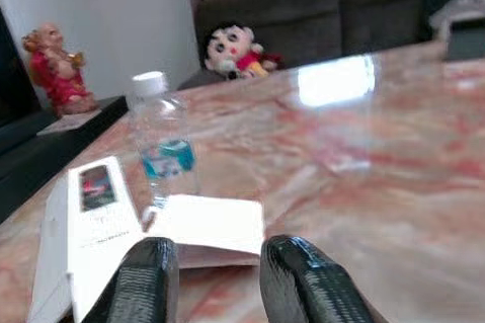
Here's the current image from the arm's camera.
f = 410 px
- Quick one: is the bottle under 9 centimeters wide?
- yes
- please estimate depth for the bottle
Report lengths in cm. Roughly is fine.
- 39 centimeters
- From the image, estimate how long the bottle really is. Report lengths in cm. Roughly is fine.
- 11 centimeters
